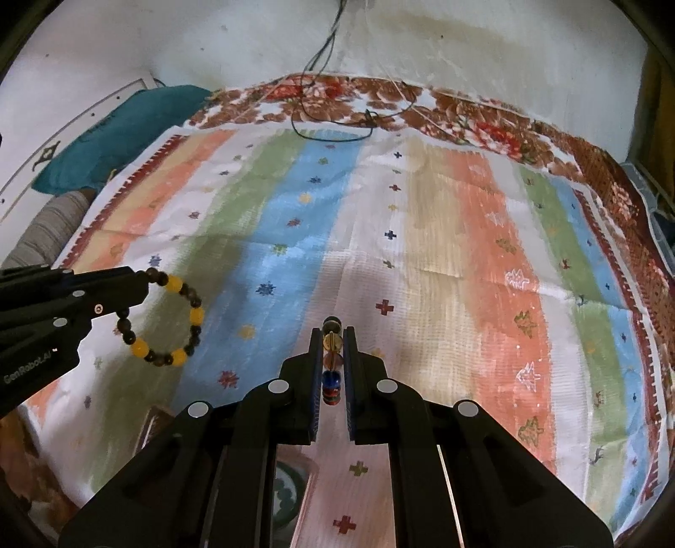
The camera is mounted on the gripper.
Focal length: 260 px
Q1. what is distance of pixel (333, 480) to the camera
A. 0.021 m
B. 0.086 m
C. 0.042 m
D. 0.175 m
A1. D

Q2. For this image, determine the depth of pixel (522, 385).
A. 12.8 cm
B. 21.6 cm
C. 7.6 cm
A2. B

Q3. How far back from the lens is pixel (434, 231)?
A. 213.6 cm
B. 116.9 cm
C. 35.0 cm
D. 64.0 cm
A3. C

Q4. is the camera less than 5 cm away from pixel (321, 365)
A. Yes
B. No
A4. B

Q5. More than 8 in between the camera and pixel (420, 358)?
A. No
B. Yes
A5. B

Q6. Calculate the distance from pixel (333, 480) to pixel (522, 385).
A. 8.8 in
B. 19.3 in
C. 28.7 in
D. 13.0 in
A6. A

